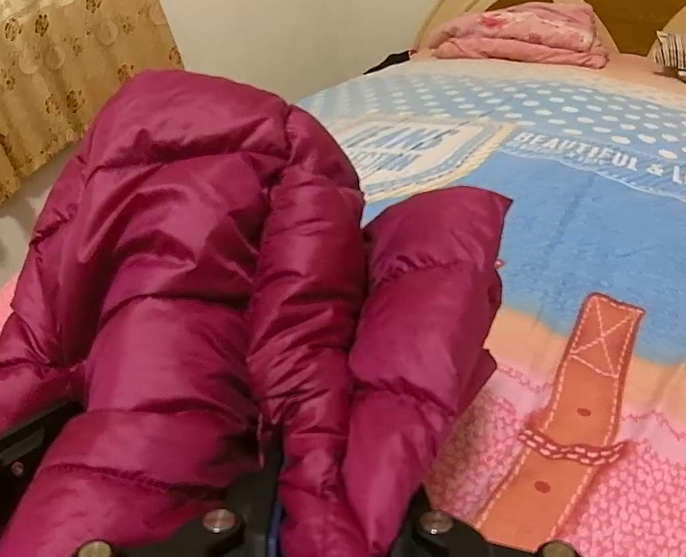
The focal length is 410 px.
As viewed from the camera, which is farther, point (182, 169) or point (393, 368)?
point (182, 169)

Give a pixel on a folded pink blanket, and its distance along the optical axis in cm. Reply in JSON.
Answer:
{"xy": [525, 37], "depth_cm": 105.3}

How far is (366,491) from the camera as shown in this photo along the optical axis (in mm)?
78

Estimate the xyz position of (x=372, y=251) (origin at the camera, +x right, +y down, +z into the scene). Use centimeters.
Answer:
(0.9, -0.9, 13.0)

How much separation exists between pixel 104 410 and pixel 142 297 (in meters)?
0.035

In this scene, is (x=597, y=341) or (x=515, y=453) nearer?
(x=515, y=453)

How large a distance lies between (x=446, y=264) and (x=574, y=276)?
0.205 m

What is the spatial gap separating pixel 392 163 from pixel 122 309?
41.2 cm

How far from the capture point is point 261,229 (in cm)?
12.8

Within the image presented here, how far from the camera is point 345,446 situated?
91 millimetres

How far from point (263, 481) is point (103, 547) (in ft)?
0.131

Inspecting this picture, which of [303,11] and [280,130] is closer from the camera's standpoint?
[280,130]

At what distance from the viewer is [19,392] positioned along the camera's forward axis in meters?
0.118

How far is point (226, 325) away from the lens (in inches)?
4.41

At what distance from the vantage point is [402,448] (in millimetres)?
83

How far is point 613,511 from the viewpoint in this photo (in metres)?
0.128

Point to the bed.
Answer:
[666, 485]

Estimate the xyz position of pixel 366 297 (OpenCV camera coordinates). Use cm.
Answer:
(0.7, 0.6, 12.2)

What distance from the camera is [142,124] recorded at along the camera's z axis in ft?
0.436
